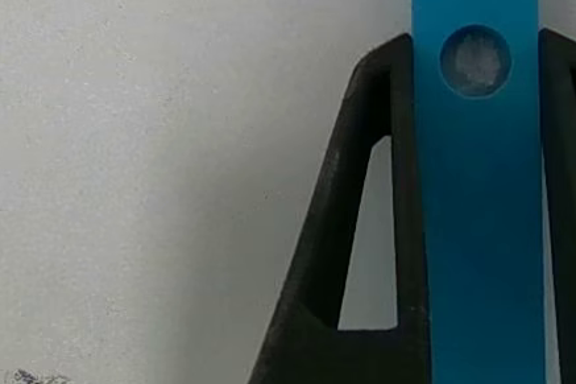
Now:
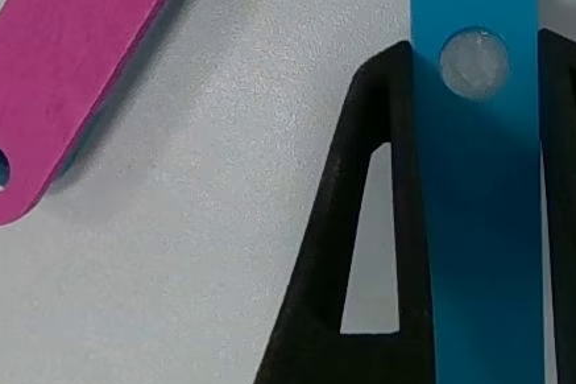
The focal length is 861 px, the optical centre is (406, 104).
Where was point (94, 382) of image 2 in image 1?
out of view
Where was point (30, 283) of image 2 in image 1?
out of view
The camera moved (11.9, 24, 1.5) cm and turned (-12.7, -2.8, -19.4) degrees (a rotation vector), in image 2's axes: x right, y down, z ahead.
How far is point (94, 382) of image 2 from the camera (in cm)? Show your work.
In image 1: out of view, so can't triangulate
Depth by eye ≈ 15.2 cm
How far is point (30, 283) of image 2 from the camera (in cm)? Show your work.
In image 1: out of view, so can't triangulate
Depth by eye ≈ 15.0 cm
